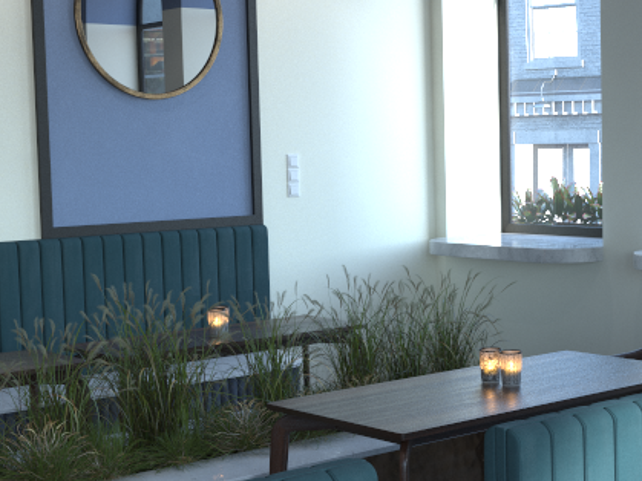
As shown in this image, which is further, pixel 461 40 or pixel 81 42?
pixel 461 40

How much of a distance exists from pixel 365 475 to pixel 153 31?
16.0 feet

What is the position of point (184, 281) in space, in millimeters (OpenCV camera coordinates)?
(-715, 216, 7368)

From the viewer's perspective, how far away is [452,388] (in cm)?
465

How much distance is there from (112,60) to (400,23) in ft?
6.40

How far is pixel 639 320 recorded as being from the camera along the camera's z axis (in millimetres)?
7207

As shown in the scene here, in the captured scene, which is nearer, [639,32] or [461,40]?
[639,32]

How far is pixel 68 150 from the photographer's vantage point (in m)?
7.03

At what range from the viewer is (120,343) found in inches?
199

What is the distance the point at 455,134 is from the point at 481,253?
102cm

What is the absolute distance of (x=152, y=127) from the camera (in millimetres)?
7307

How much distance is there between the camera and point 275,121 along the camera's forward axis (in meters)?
7.76

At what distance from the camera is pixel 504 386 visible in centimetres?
464

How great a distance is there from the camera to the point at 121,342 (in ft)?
16.2

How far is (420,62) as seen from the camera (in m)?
8.38

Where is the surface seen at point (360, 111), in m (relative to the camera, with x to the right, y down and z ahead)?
(0.24, -0.77, 8.12)

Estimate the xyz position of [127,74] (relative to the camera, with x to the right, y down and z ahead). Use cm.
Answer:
(-98, -86, 719)

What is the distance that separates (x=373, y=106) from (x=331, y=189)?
0.58 meters

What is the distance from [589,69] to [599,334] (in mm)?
1665

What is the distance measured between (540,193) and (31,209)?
10.4 feet
